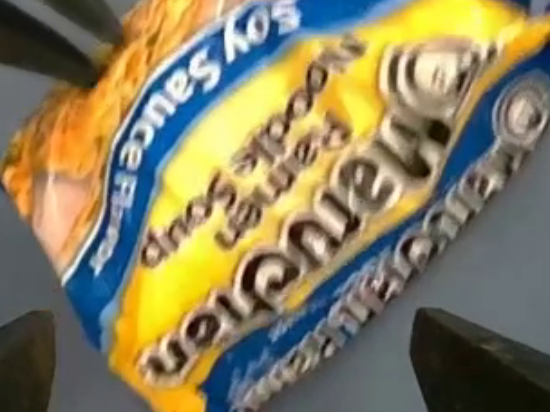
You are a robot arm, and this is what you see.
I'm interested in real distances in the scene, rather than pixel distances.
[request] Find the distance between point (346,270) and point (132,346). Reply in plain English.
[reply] I get 5.0 cm.
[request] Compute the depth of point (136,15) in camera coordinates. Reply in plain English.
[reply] Point (136,15) sits about 15.8 cm away.
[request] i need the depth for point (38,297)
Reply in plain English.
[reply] Maybe 17.9 cm.
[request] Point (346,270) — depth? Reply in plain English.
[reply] That's 12.6 cm.
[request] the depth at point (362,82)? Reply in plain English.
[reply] Looks like 12.5 cm.
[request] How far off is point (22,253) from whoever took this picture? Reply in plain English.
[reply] It's about 18.7 cm away.
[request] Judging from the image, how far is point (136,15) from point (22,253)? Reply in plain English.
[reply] Around 8.7 cm.
